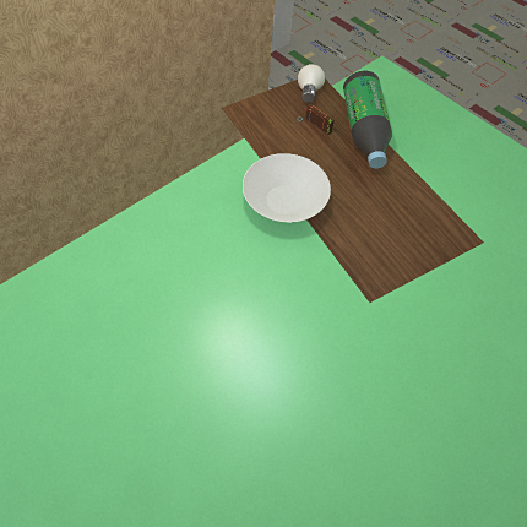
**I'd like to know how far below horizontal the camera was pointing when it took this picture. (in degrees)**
Roughly 59 degrees

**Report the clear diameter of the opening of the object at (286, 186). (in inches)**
Roughly 5.6 in

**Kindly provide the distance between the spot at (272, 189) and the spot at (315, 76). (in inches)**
Roughly 10.4 in

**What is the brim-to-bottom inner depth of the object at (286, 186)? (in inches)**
Roughly 1.5 in

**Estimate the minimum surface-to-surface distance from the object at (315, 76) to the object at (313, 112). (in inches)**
Roughly 0.9 in

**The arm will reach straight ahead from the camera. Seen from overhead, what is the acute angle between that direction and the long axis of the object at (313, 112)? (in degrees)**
Roughly 47 degrees

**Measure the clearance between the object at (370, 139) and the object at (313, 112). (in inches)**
Roughly 1.1 in

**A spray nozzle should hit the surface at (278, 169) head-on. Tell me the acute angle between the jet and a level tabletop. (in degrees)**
Roughly 49 degrees

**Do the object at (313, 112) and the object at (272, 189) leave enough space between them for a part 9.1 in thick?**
Nope

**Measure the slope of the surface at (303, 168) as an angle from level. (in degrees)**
Roughly 45 degrees

